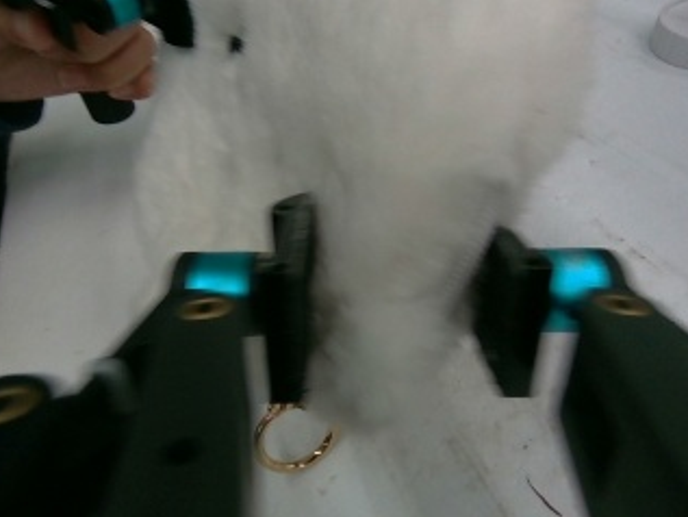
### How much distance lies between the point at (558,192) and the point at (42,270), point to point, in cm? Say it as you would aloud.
Twenty-six centimetres

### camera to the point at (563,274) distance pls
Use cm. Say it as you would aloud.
Nine centimetres

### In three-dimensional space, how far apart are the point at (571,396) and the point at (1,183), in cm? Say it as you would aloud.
Thirty-seven centimetres

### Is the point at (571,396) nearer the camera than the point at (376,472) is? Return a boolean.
True

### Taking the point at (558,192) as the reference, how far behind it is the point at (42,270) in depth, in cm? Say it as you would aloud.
Four centimetres

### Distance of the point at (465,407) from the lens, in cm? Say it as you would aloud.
Fifteen centimetres

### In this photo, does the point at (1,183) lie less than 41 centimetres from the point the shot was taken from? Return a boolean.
True

